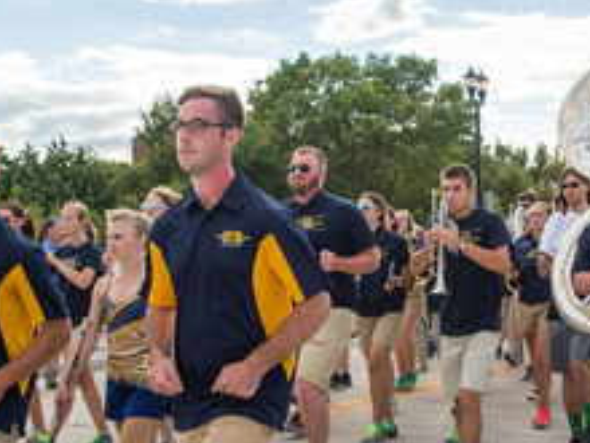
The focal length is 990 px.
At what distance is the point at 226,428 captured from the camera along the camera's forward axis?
11.2 ft

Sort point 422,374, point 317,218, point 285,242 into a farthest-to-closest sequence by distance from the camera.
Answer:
1. point 422,374
2. point 317,218
3. point 285,242

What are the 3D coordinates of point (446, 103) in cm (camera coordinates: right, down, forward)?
(852, -660, 5516)

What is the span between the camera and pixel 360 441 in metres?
8.14

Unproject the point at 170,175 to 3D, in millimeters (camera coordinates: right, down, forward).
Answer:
(-6520, -2405, 53834)

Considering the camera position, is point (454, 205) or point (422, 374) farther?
point (422, 374)

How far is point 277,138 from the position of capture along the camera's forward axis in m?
49.7

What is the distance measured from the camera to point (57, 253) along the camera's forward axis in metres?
8.90

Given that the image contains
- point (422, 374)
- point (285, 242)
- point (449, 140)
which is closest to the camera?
point (285, 242)

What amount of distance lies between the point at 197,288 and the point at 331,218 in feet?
10.0

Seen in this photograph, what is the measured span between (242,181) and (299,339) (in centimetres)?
61

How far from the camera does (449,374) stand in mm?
6967

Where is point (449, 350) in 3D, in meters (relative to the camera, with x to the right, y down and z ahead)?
(1.09, 0.91, 6.93)

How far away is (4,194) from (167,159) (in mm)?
8611

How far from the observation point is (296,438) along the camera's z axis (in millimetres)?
8278

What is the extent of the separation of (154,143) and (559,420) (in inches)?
2122

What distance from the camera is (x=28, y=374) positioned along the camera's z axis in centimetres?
384

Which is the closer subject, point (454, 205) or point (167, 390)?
point (167, 390)

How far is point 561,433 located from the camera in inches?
329

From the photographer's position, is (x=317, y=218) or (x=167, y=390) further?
(x=317, y=218)

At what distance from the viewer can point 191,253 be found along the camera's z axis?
356 centimetres

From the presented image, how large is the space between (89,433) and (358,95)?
43826 millimetres

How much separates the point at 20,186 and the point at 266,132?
1321 centimetres
